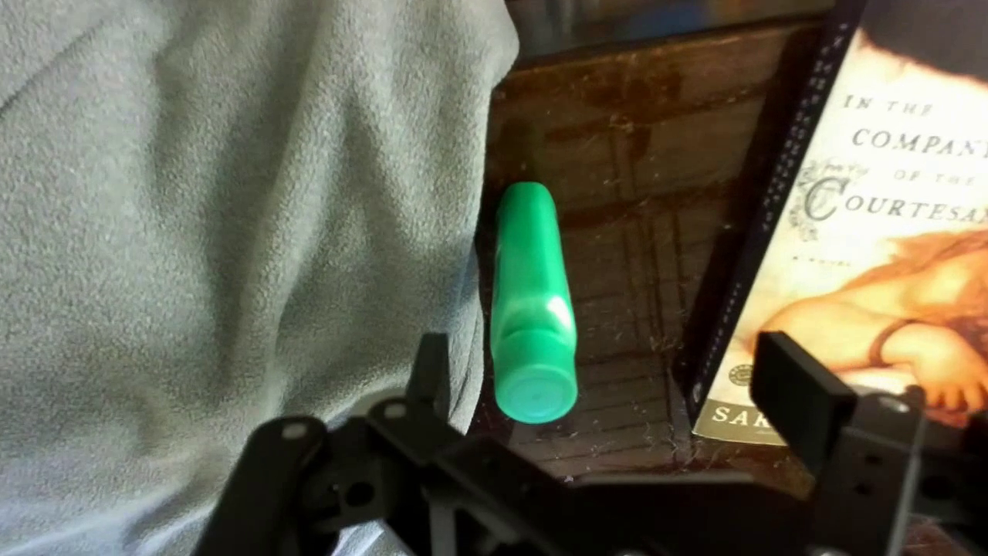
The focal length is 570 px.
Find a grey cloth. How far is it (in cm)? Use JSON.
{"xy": [231, 232], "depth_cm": 18.6}
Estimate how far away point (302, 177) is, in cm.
17.5
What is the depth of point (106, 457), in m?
0.187
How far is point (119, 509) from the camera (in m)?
0.208
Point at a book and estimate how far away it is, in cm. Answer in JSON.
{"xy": [864, 301], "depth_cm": 22.0}
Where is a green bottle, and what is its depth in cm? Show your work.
Location: (533, 301)
Edges: (491, 303), (571, 302)
Span in pixels = √((571 − 491)² + (303 − 302)²) = 80 px
Physical span ≈ 2.4 cm
Depth = focal length × physical span ÷ span in pixels = 570 × 2.4 ÷ 80 = 17.1 cm
